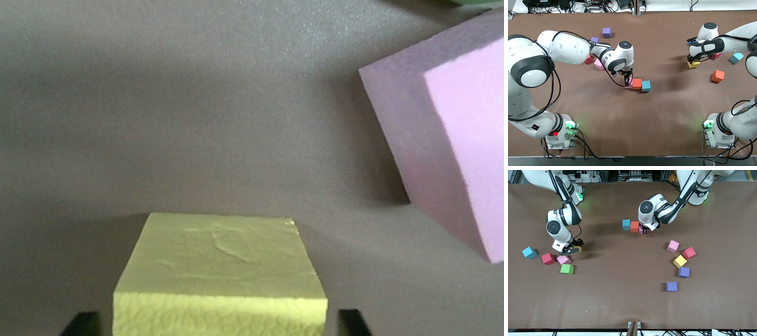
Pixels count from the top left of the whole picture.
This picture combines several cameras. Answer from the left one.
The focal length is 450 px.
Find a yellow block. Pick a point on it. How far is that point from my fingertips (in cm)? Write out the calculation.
Where the fingertips would meet: pixel (219, 320), depth ≈ 16.4 cm
Yellow block: pixel (218, 278), depth ≈ 13.1 cm
Ahead = object depth - fingertip depth = 13.1 - 16.4 = -3.3 cm
Right of the fingertips ≈ 0.2 cm
Down from the fingertips ≈ -2.4 cm
Distance = √(ahead² + right² + down²) = √((-3.3)² + 0.2² + (-2.4)²) = 4.1 cm
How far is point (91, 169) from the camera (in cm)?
17.5
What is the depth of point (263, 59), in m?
0.17
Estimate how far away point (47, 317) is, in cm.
18.8
